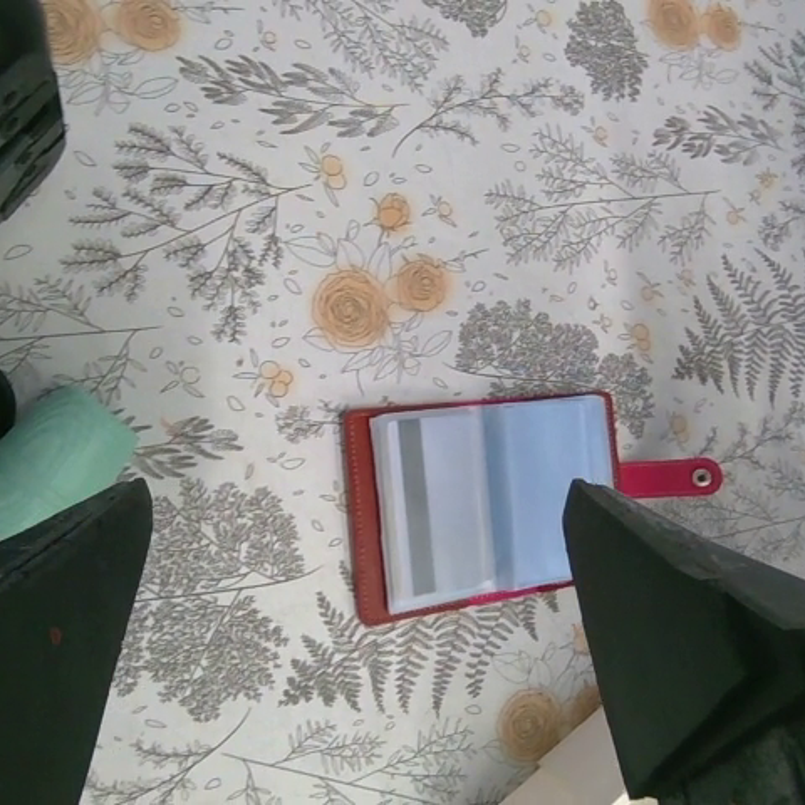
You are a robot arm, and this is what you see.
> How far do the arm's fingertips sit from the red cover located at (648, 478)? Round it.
30 cm.
